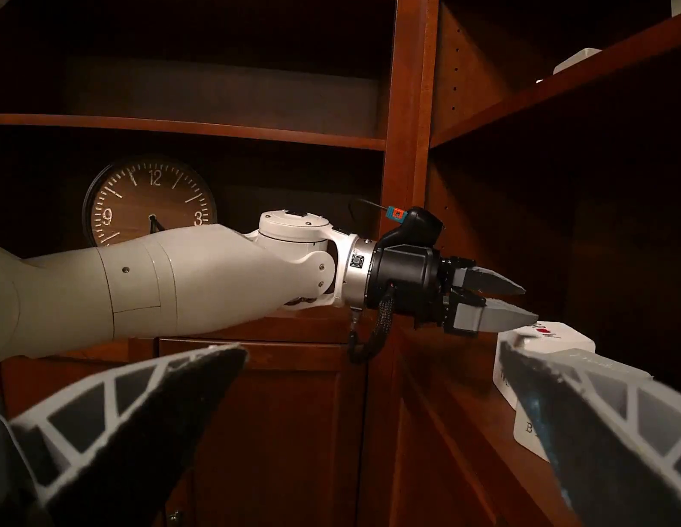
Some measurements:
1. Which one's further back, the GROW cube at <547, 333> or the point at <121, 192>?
point at <121, 192>
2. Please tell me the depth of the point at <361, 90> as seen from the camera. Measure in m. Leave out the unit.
0.870
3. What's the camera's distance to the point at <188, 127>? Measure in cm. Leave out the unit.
61.4
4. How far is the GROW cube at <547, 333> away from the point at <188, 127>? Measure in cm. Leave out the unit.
55.9
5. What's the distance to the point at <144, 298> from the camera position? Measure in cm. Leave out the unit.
37.8
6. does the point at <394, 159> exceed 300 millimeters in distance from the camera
Yes.
